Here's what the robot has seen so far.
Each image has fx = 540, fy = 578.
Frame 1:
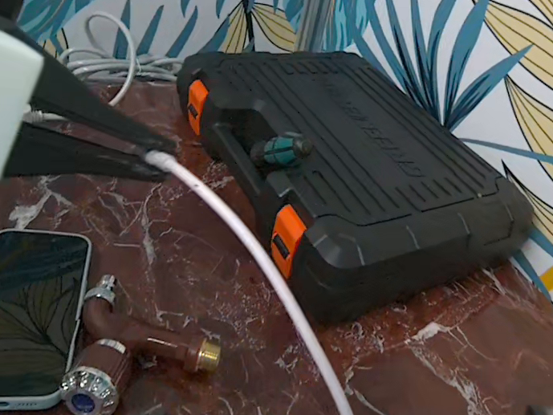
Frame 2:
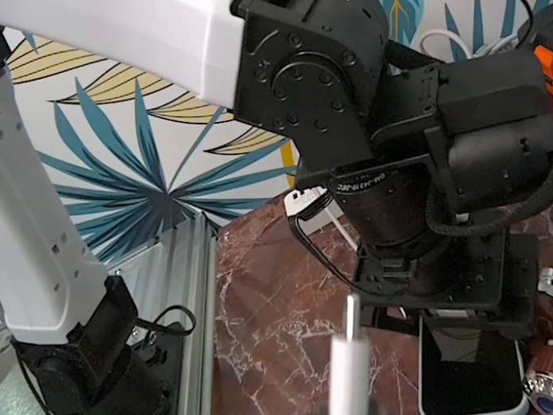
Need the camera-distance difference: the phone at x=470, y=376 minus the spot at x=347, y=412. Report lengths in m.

Estimated 0.294 meters.

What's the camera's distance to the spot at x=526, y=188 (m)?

I'd say 0.247 meters.

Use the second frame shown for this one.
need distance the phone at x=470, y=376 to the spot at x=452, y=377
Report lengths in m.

0.014 meters or so.

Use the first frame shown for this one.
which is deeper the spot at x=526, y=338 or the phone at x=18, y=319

The spot at x=526, y=338 sits farther back.

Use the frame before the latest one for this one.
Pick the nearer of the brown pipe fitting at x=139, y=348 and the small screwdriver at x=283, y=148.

The brown pipe fitting is in front.

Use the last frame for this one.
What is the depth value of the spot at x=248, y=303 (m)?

Looks like 0.612 meters.

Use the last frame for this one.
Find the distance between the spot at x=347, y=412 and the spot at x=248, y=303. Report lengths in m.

Roughly 0.525 meters in a straight line.

